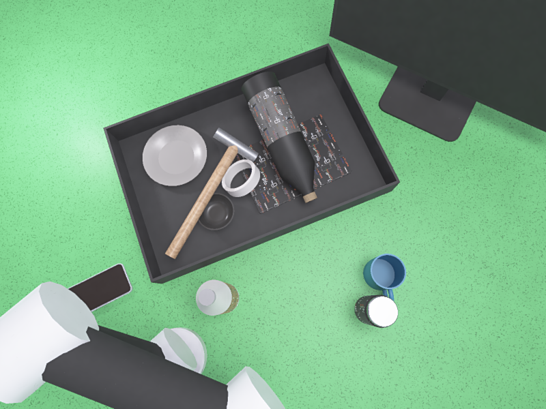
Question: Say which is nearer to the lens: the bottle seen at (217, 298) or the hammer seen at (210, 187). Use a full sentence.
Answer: Of the hammer seen at (210, 187) and the bottle seen at (217, 298), the one nearer the lens is the bottle.

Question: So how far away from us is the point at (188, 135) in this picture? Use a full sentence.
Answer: The point at (188, 135) sits 982 millimetres from the camera.

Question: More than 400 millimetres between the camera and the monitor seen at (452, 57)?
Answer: yes

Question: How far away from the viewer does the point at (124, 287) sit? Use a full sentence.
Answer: The camera sees the point at (124, 287) at a depth of 899 millimetres.

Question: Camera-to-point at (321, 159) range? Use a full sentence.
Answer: The point at (321, 159) is at a depth of 946 millimetres.

